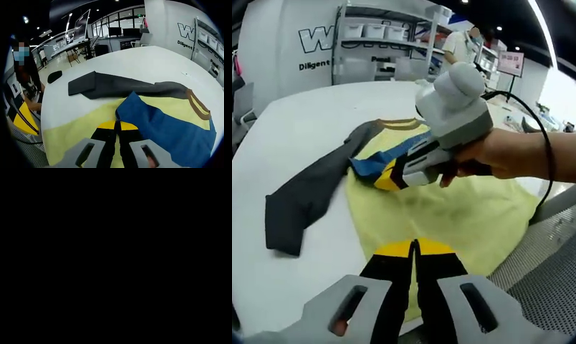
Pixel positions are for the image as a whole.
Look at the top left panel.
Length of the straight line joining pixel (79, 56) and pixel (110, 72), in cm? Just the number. 413.4
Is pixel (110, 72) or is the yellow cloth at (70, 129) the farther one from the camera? pixel (110, 72)
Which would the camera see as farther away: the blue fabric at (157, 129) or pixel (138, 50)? pixel (138, 50)
